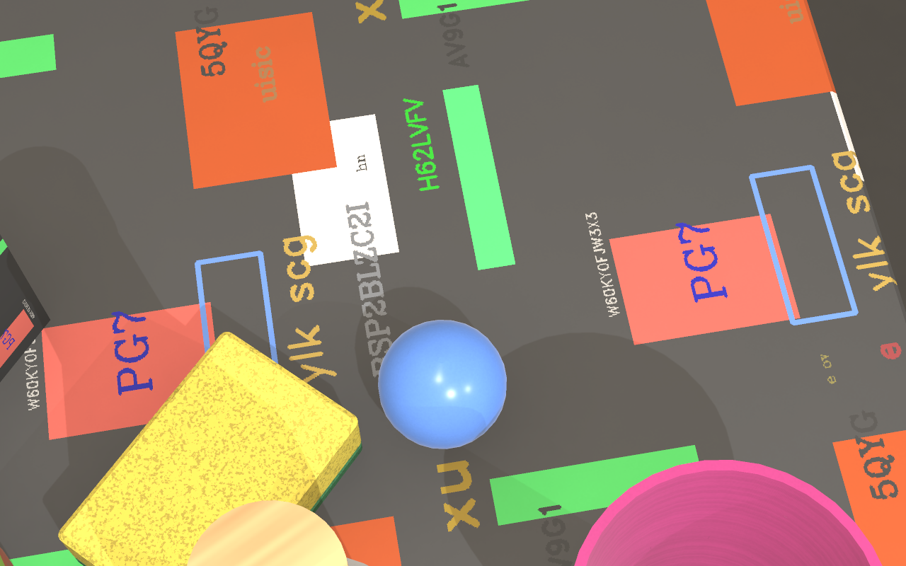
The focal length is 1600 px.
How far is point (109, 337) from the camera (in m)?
0.563
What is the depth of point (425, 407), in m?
0.512
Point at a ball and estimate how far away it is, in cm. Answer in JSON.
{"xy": [442, 384], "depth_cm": 51.1}
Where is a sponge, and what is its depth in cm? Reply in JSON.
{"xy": [214, 460], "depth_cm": 51.4}
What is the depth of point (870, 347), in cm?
56.0
